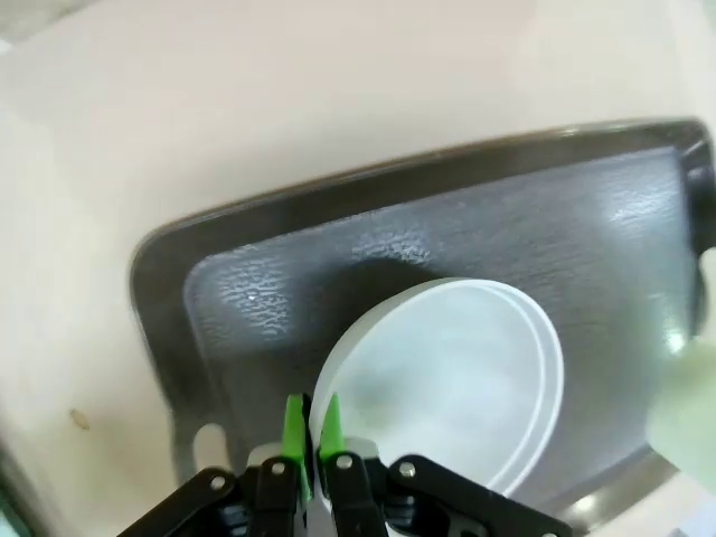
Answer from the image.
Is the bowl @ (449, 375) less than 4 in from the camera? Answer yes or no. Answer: no
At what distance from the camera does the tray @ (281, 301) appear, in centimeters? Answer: approx. 20.6 cm
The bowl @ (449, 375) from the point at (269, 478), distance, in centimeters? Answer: approx. 10.8 cm
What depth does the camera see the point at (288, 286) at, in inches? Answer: approx. 8.1 in
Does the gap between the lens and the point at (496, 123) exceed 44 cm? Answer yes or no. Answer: no
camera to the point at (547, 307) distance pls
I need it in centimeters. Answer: approx. 22.4 cm
